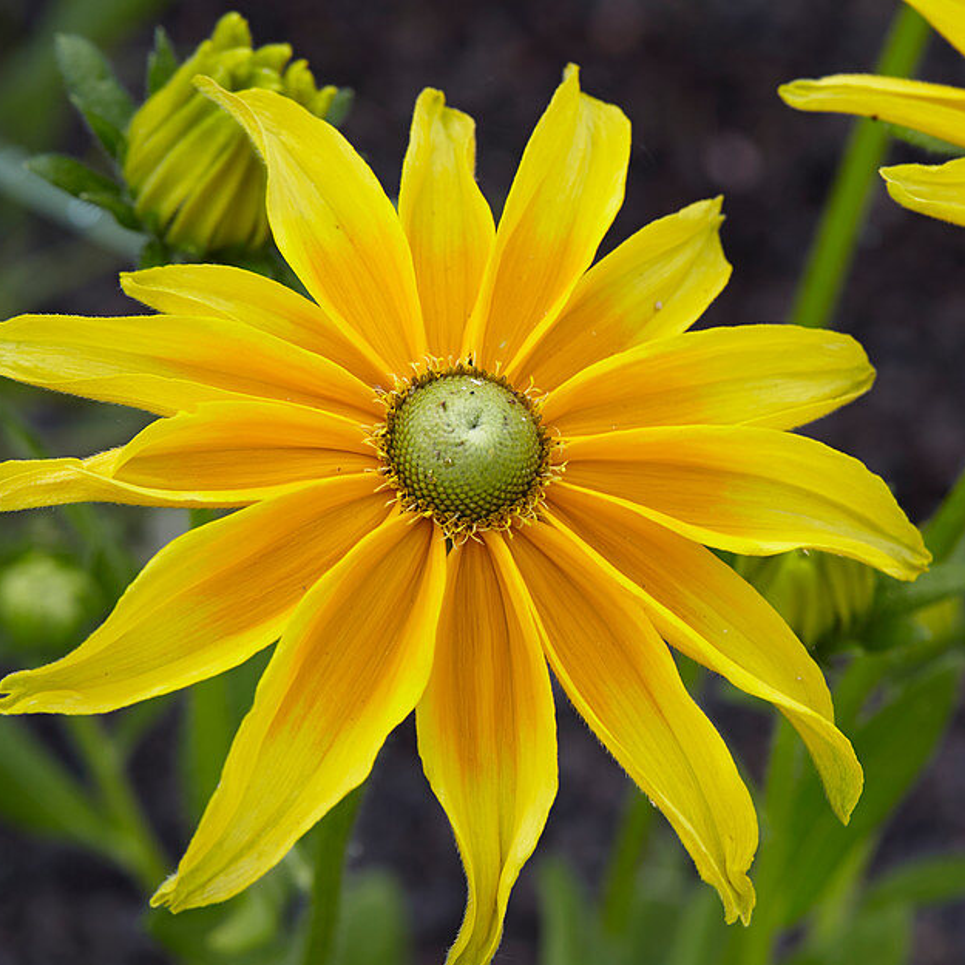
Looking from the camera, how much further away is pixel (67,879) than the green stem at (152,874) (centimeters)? 11.2
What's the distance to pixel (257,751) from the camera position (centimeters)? 25.3
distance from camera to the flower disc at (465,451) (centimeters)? 26.2
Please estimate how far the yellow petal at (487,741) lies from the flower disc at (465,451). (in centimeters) 3.0
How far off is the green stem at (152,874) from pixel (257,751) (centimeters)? 12.6
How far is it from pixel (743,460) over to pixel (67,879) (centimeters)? 25.9
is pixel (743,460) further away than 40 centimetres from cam No.
